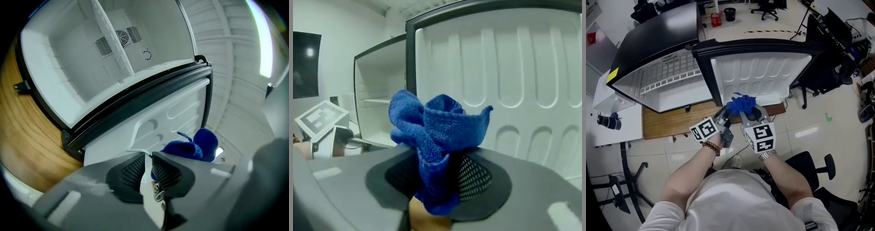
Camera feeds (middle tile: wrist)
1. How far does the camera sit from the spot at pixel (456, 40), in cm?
15.0 cm.
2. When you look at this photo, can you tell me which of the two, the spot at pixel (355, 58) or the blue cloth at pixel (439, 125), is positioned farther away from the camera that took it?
The spot at pixel (355, 58).
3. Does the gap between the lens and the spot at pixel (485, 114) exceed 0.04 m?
Yes.
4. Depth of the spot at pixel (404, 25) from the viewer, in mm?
1872 mm.
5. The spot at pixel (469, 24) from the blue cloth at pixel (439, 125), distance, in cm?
17.8 cm.
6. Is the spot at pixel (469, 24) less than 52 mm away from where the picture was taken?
No.
